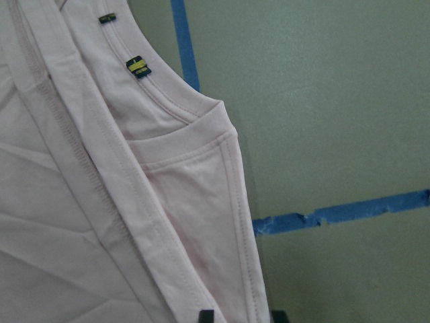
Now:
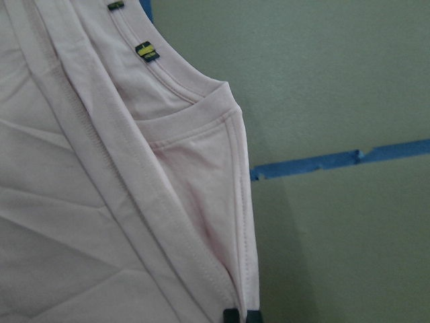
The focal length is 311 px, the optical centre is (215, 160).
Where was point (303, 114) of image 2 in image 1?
[364, 148]
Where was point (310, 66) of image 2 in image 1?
[368, 94]
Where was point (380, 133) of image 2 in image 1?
out of view
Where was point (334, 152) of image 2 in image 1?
[402, 192]
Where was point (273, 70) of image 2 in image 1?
[327, 100]
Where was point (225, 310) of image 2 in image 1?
out of view
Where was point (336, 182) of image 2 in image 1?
[406, 227]
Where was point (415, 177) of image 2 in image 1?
out of view
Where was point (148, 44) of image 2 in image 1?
moved
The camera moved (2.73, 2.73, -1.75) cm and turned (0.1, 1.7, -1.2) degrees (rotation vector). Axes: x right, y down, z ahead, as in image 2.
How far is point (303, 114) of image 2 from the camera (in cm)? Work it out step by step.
Same point in image 1: (364, 148)
Lens distortion: small
Without the rotation = (364, 148) rotated by (-0.1, -1.7, 1.2) degrees = (353, 152)
Shift in x = 353 - 303 = 50 px
Pixels from centre = 353 - 215 = 138 px
Depth = (focal length * move right - pixels from centre * move ahead) / shift = (311 * 2.73 - 138 * (-1.75)) / 50 = (849.03 - (-241.5)) / 50 = 1090.53 / 50 = 21.8 cm
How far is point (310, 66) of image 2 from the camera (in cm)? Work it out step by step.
Same point in image 1: (368, 94)
Lens distortion: small
Without the rotation = (368, 94) rotated by (-0.1, -1.7, 1.2) degrees = (358, 99)
Shift in x = 358 - 310 = 48 px
Pixels from centre = 358 - 215 = 143 px
Depth = (focal length * move right - pixels from centre * move ahead) / shift = (311 * 2.73 - 143 * (-1.75)) / 48 = (849.03 - (-250.25)) / 48 = 1099.28 / 48 = 22.9 cm
